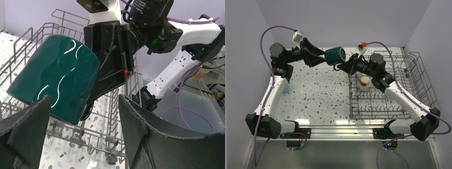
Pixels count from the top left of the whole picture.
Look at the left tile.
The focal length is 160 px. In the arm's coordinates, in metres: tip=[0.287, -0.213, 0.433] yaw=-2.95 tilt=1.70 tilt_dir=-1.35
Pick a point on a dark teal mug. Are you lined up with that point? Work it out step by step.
Dark teal mug: at (57, 78)
Going straight down, the gripper lands at: (75, 121)
Gap right in the picture ≈ -0.028 m
Gap up in the picture ≈ 0.025 m
Picture right, in the arm's axes = (cos(yaw), sin(yaw)) = (cos(-2.95), sin(-2.95)) = (-0.982, -0.190)
Picture up, in the arm's axes = (-sin(yaw), cos(yaw)) = (0.190, -0.982)
Move = gap right × picture right + gap up × picture up = -0.028 × (-0.982, -0.190) + 0.025 × (0.190, -0.982) = (0.032, -0.019) m
Goal = tip + move = (0.287, -0.213) + (0.032, -0.019) = (0.319, -0.232) m
Distance to move = √(0.032² + (-0.019)²) = 0.037 m
Lined up (within 0.02 m)? 0.037 ≥ 0.02, so no
